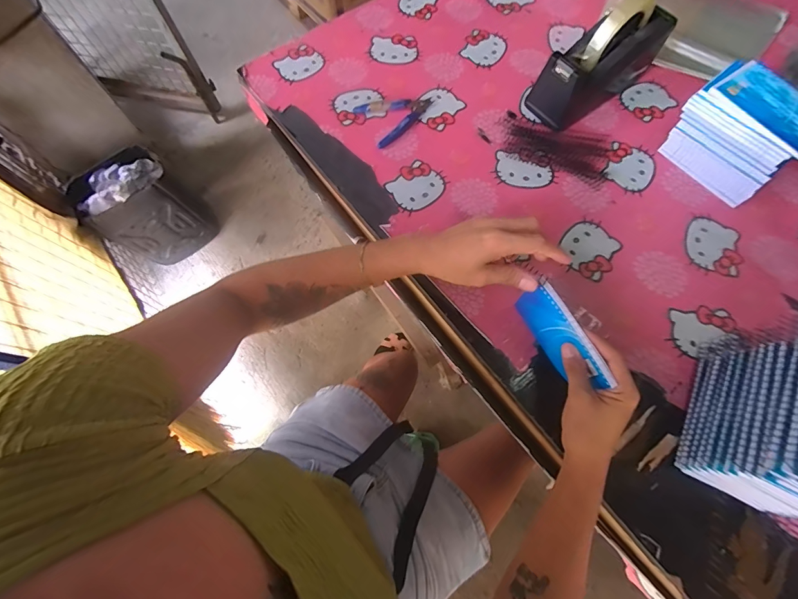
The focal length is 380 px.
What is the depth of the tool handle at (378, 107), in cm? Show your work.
Edges: (353, 109), (411, 103)
Real span ≈ 9.1 cm
Span in pixels = sqrt((411 - 353)^2 + (109 - 103)^2) = 58 px
Distance from the camera = focal length * real span / span in pixels = 380 * 9.1 / 58 = 59.6 cm
